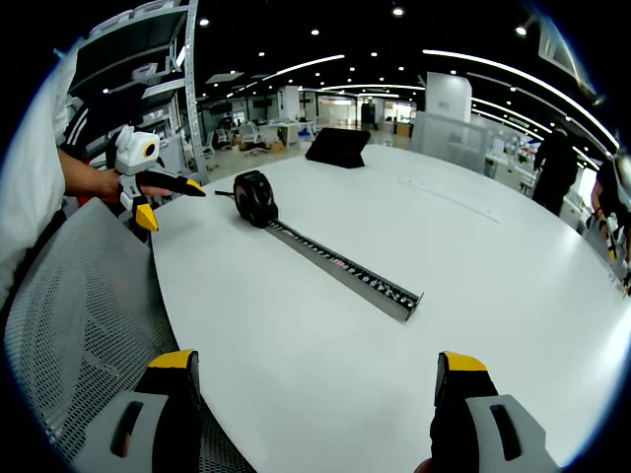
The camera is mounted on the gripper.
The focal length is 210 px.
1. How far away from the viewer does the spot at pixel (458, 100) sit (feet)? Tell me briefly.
10.7 feet, roughly.
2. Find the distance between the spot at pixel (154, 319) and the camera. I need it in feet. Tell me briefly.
The camera is 0.6 feet from the spot at pixel (154, 319).
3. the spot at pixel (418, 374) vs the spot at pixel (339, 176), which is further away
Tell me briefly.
The more distant is the spot at pixel (339, 176).
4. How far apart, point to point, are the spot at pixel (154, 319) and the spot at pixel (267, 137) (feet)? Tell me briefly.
My estimate is 16.9 feet.
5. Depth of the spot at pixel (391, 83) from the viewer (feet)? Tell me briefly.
14.6 feet, roughly.
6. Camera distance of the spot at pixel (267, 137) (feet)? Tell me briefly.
It's 14.4 feet away.
